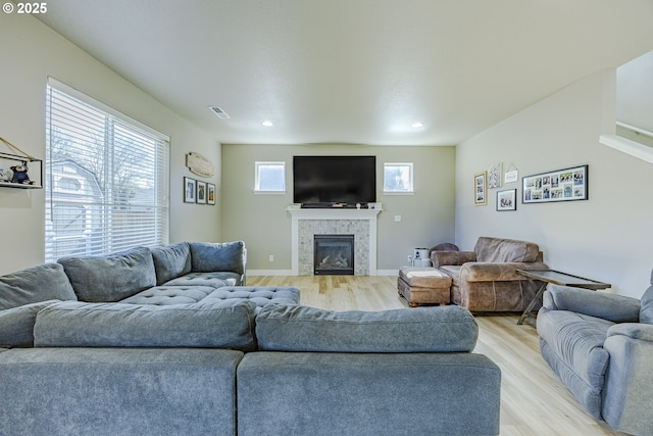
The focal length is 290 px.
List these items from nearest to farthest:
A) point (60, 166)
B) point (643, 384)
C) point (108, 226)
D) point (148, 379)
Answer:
point (148, 379), point (643, 384), point (60, 166), point (108, 226)

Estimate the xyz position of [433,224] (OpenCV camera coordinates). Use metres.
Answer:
(2.11, 0.12, 5.76)

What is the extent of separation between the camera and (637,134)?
3.21 meters

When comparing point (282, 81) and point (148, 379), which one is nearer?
point (148, 379)

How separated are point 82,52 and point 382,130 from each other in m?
3.67

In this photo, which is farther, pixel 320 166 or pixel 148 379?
pixel 320 166

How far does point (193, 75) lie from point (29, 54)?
44.9 inches

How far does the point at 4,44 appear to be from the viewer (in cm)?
186

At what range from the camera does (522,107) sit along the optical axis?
367 cm

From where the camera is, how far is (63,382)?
3.08ft

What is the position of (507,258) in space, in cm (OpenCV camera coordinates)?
(225, 51, 362)

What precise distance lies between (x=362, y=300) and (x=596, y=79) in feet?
11.3

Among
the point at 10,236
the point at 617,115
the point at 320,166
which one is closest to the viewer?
the point at 10,236

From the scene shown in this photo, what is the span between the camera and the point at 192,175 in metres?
4.48

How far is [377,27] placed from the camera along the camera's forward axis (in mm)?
2080

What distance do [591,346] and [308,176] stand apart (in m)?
4.60

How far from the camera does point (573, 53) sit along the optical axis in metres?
2.42

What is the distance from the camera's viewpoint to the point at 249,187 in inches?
225

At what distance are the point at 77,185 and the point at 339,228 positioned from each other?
4033 mm

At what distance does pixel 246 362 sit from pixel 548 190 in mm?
3737

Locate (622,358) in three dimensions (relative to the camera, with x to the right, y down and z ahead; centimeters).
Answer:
(154, 73, 152)

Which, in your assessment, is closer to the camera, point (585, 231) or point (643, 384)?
point (643, 384)

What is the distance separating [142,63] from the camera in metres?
2.62
